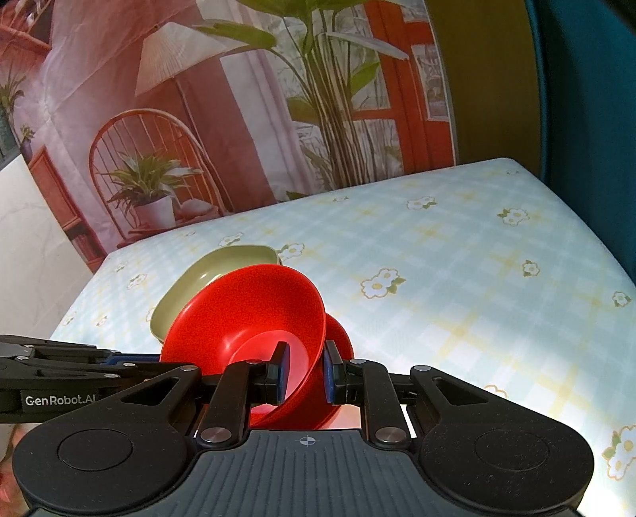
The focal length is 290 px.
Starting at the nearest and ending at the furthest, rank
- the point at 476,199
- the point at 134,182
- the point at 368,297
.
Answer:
the point at 368,297 < the point at 476,199 < the point at 134,182

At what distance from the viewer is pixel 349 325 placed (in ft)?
0.90

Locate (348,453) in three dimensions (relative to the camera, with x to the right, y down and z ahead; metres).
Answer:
(0.009, 0.035, 0.051)

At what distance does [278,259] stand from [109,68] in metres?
0.64

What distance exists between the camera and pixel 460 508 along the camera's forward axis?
0.109 feet

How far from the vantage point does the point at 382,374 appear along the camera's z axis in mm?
90

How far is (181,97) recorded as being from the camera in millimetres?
496

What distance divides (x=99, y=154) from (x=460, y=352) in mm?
875

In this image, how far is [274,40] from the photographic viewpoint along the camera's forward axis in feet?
1.33

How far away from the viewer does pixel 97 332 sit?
0.41 metres

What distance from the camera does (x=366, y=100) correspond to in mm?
457

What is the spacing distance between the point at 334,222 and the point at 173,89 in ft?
1.47

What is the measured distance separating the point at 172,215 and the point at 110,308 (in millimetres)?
331

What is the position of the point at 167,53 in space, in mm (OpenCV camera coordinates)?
(-278, -456, 426)

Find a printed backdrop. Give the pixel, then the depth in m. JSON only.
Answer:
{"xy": [238, 119], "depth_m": 0.525}

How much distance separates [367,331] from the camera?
262 millimetres

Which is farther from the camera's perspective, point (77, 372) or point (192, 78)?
point (192, 78)

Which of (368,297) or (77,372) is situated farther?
(368,297)
